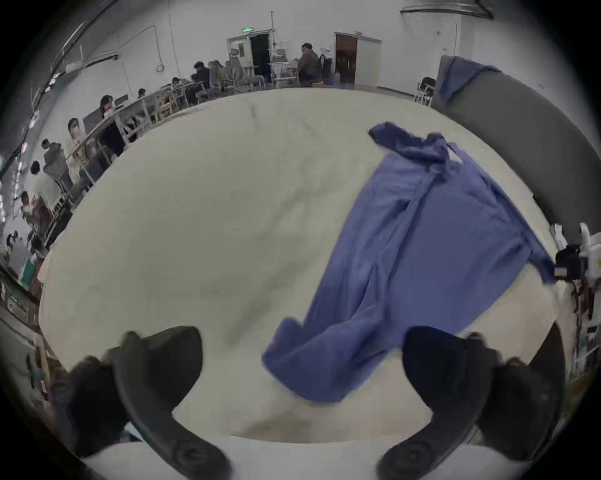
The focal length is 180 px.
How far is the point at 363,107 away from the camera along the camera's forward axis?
54.3cm

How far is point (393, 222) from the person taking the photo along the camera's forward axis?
0.20m

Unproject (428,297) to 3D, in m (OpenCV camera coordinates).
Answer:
(0.136, 0.060, 0.152)

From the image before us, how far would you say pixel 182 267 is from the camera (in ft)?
0.58

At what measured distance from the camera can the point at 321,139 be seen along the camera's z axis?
1.118 feet

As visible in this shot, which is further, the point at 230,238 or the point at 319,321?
the point at 230,238

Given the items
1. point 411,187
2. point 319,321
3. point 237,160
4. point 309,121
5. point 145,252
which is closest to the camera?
point 319,321

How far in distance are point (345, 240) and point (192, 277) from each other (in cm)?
17.4

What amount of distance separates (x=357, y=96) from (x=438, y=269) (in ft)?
3.19

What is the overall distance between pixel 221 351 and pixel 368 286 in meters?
0.15

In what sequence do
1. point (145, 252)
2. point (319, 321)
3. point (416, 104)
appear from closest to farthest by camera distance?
point (319, 321), point (145, 252), point (416, 104)

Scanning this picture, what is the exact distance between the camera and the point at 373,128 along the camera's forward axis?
33.8 cm

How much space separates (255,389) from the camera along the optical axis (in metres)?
0.11

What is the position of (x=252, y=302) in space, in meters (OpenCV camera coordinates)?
(-0.046, 0.059, 0.158)

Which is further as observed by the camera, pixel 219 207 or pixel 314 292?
pixel 219 207

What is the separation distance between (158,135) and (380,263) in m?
0.92

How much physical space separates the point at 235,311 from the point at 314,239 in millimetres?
111

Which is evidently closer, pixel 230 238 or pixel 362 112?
pixel 230 238

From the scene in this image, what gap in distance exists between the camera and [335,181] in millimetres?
254

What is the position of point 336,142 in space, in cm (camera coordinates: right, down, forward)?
(7.4, -20.6, 33.3)

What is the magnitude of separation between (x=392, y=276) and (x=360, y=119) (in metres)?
0.49

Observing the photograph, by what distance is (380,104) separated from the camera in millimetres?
622

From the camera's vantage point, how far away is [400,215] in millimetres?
209
